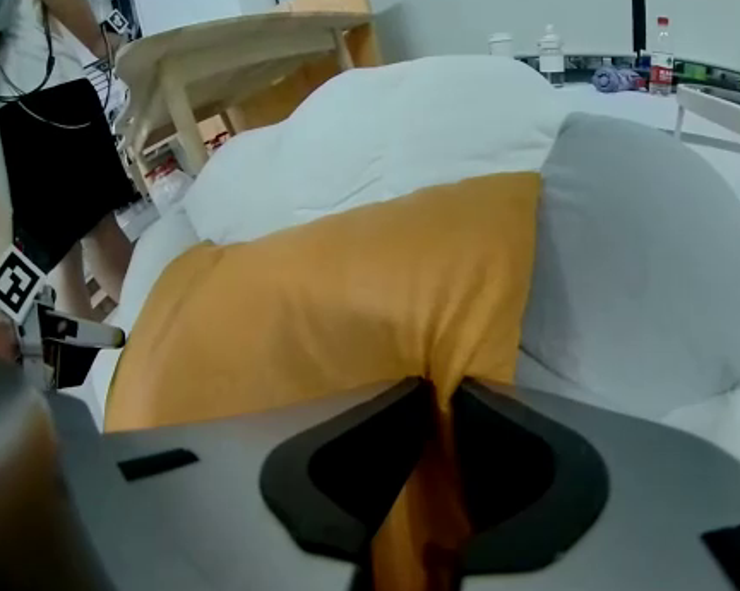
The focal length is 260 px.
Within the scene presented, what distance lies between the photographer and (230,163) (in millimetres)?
430

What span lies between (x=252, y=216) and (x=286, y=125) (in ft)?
0.560

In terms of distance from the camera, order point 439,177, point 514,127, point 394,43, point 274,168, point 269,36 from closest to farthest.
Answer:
point 514,127, point 439,177, point 274,168, point 269,36, point 394,43

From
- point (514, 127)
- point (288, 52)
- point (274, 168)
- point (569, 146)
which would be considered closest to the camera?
point (569, 146)

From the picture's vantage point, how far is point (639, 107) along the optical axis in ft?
1.134

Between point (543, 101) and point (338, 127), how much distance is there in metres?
0.284

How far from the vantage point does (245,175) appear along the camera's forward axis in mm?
423

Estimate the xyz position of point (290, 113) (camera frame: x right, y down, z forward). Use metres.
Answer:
(-0.448, -0.883, 1.153)

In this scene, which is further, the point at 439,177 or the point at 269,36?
the point at 269,36

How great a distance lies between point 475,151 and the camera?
9.16 inches

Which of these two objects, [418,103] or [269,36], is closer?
[418,103]

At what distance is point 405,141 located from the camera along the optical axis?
28.9cm

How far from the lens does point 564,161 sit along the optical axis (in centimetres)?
15.7

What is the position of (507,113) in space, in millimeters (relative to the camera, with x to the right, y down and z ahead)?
(138, -190, 208)

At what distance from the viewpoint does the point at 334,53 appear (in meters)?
0.717

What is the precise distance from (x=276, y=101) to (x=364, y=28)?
2.181 ft

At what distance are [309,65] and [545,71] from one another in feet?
3.121

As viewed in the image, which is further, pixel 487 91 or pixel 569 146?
pixel 487 91

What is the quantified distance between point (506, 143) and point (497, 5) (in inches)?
37.42

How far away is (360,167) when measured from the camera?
13.04 inches

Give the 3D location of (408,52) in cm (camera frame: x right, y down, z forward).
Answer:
(10.7, -104.3, 84.3)

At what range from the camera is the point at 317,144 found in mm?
369

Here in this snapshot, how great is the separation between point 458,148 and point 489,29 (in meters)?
0.928
